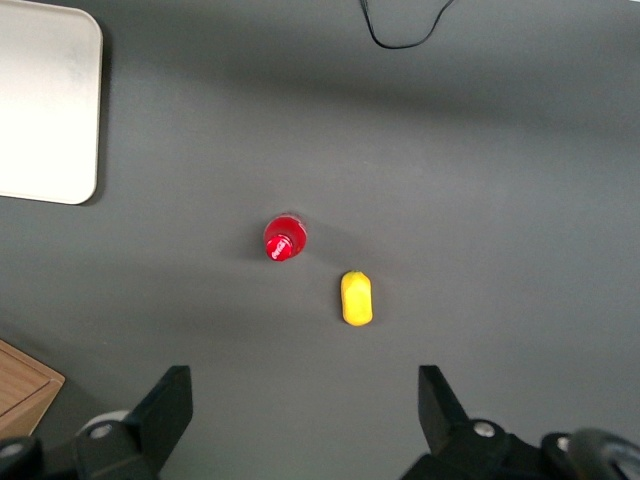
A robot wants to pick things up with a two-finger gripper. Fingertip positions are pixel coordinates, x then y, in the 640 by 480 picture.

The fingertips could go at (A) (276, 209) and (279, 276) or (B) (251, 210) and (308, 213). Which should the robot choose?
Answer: A

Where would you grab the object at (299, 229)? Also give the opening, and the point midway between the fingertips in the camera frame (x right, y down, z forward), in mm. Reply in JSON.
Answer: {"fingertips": [[277, 212], [289, 272]], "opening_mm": 68, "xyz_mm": [-46, 3, 428]}

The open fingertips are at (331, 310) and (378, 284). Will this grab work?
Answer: Yes

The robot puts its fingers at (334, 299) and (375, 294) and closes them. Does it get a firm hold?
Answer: Yes

